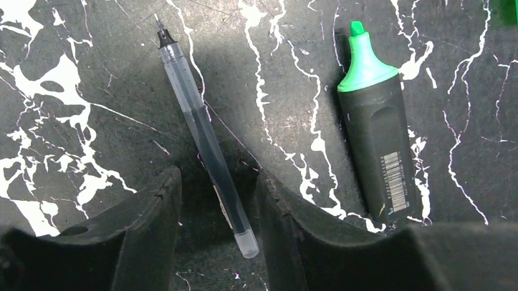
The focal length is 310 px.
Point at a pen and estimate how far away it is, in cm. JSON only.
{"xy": [173, 59], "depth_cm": 13.3}
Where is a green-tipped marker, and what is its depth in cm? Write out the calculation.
Location: (370, 93)
Edges: (346, 126), (406, 116)
Size in pixels = √((406 - 346)² + (126 - 116)²) = 61 px
Actual size ≈ 2.6 cm
Depth = focal length × actual size / size in pixels = 310 × 2.6 / 61 = 13.2 cm
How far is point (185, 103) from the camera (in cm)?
13.6
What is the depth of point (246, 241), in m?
0.155
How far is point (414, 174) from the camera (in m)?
0.161
